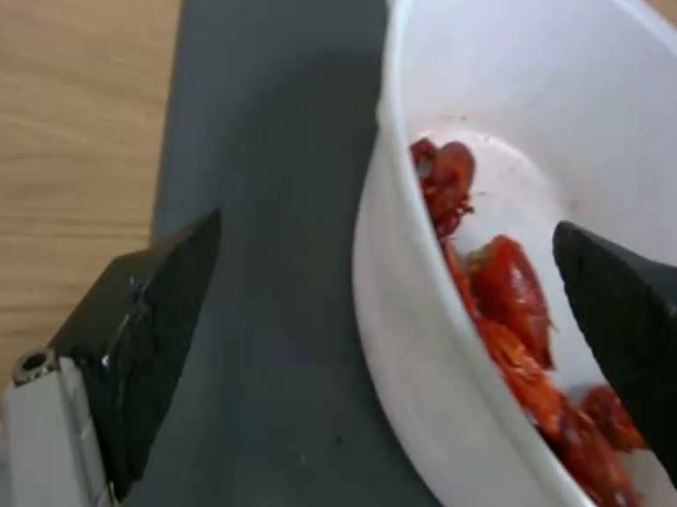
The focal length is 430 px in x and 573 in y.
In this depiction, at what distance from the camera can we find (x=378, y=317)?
173 mm

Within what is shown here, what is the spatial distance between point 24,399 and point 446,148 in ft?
0.688

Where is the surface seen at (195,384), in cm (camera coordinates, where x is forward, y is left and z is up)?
(19.0, 6.2, -4.3)

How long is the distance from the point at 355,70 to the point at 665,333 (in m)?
0.249

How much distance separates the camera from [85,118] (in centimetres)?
22.3

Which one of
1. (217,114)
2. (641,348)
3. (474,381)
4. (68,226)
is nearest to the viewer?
(641,348)

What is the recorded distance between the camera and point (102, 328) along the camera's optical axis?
8.3cm

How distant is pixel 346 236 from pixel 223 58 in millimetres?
113

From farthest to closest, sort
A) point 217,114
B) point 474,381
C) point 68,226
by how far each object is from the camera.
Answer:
point 217,114 > point 68,226 > point 474,381

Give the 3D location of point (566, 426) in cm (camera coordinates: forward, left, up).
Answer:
(17.4, -9.3, -5.3)

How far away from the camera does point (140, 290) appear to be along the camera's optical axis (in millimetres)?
91

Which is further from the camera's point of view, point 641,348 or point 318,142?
point 318,142

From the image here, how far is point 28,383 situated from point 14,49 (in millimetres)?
212

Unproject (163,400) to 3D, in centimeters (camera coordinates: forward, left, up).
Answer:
(9.9, 3.9, -2.5)

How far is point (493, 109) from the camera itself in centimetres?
26.8

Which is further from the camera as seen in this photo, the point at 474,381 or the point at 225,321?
the point at 225,321

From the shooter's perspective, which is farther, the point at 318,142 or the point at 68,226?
the point at 318,142

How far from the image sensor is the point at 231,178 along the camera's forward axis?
23.4 centimetres

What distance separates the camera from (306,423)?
0.657ft

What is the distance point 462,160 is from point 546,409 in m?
0.105

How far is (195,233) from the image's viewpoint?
11.4cm

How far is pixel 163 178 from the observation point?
0.724ft

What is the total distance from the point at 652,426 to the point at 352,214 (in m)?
0.180
